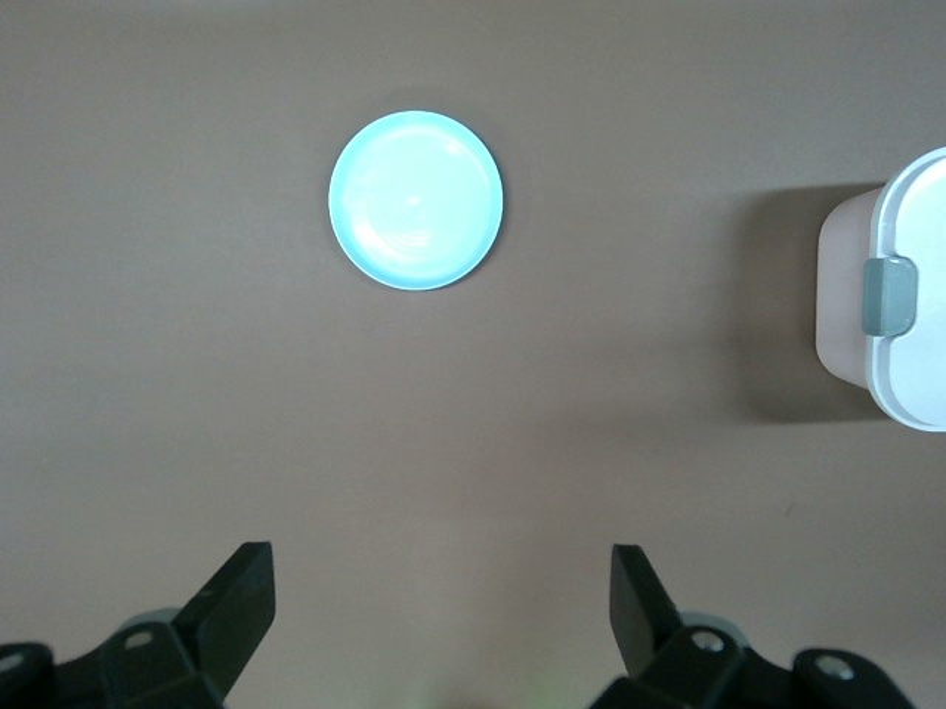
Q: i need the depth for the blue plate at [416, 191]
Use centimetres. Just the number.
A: 61.5
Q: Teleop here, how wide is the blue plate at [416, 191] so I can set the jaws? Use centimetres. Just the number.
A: 18.4
